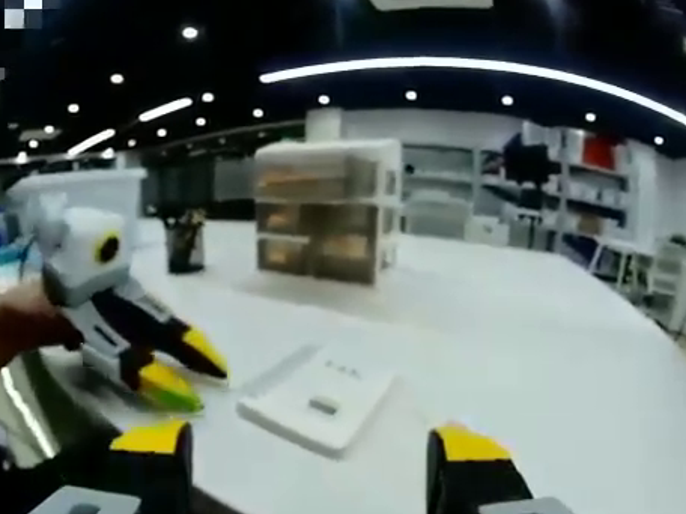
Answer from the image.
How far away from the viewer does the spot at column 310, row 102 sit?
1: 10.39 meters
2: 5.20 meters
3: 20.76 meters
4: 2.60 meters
2: 5.20 meters
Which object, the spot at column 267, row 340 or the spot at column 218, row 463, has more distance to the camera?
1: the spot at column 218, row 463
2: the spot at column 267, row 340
2: the spot at column 267, row 340
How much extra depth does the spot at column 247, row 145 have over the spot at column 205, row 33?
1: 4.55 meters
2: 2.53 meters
2: 2.53 meters
